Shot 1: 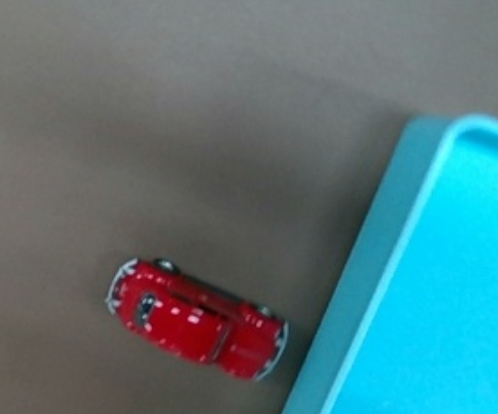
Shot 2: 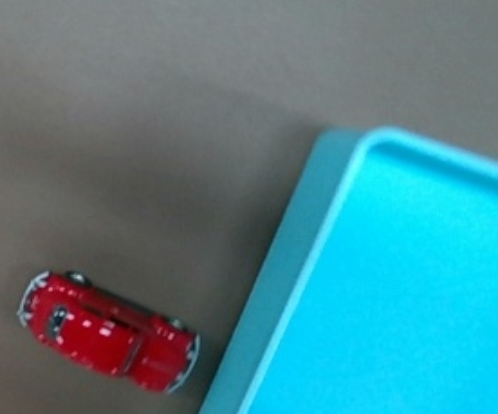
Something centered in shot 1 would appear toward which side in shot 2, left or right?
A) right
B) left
B
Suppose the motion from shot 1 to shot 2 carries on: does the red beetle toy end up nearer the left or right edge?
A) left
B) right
A
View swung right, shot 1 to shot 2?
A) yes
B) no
A
